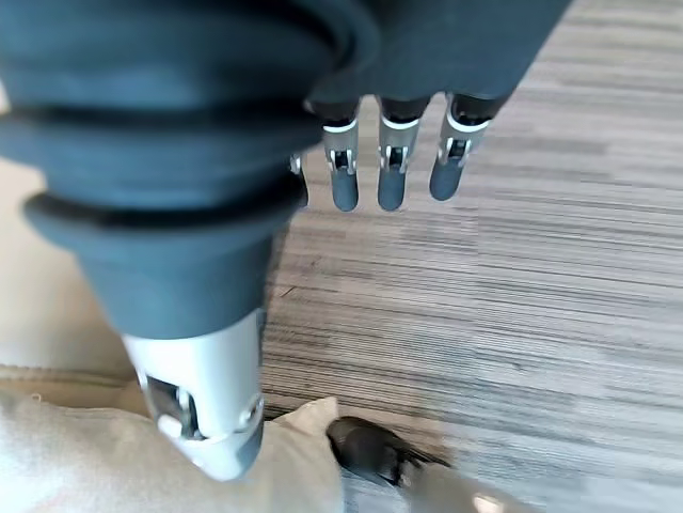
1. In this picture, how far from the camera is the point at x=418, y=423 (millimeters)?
About 524 mm.
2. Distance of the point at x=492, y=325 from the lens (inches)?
About 22.3 in.
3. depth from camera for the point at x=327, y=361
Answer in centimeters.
About 56.8 cm.
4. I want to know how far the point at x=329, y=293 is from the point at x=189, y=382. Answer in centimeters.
About 53.4 cm.
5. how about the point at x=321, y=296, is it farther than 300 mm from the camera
Yes.
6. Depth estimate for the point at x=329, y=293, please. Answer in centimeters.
About 60.9 cm.
